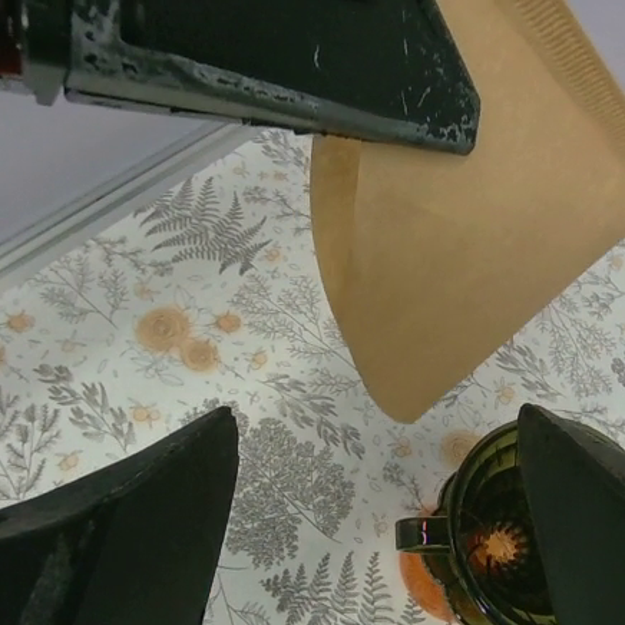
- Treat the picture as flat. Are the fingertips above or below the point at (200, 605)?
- Above.
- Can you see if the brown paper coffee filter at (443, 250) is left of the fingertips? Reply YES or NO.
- NO
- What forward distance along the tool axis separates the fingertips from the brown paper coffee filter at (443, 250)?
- About 0.040 meters.
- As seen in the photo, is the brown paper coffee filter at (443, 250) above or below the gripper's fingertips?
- Above.
